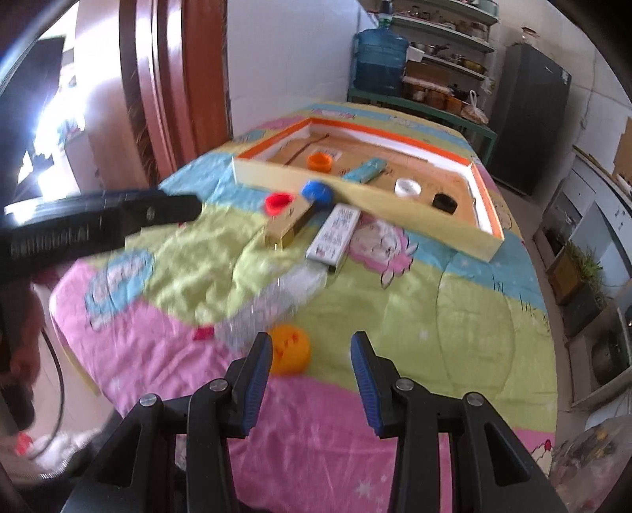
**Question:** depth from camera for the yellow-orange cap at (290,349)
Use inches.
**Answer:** 5.1 inches.

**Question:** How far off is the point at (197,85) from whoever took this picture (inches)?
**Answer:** Roughly 10.1 inches from the viewpoint.

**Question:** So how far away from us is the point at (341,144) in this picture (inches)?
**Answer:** 13.9 inches.

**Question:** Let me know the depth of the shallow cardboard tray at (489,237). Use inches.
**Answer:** That's 7.2 inches.

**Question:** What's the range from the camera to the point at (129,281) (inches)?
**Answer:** The point at (129,281) sits about 6.6 inches away.

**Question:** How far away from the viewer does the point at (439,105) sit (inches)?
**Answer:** The point at (439,105) sits about 35.7 inches away.

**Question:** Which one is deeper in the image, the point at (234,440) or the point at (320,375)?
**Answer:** The point at (320,375), I'd say.

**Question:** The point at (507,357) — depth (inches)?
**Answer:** Estimated at 5.4 inches.

